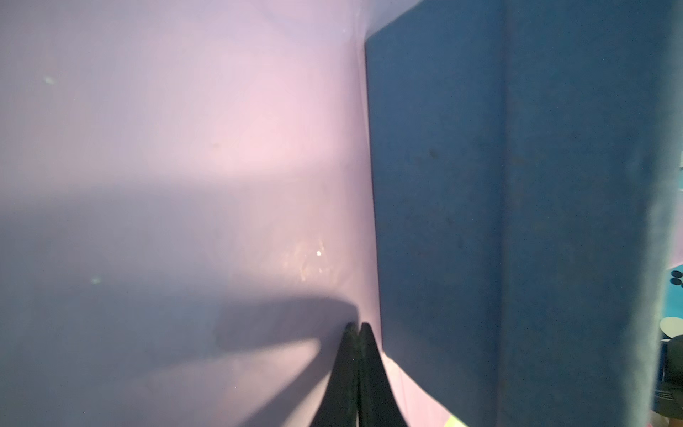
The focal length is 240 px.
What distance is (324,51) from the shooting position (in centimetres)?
7.9

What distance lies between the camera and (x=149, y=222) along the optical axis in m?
0.056

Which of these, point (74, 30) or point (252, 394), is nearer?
point (74, 30)

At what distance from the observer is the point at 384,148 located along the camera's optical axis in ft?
0.284

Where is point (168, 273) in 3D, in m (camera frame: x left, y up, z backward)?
(0.046, -0.017, -0.058)

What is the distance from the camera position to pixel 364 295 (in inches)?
3.90

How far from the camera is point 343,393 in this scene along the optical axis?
6.2cm

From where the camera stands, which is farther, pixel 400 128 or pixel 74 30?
pixel 400 128

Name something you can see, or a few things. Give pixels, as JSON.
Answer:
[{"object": "box wall", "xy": [518, 221]}]

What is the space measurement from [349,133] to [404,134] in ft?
0.069

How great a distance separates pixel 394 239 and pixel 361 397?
45 millimetres

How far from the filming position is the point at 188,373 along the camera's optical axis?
2.47 inches

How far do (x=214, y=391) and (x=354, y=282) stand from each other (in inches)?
2.06

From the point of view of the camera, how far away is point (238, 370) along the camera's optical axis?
0.071m

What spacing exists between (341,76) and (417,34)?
2.7 centimetres

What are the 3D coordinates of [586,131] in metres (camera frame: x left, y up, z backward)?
(-0.041, 0.011, -0.042)

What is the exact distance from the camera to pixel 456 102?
63 mm
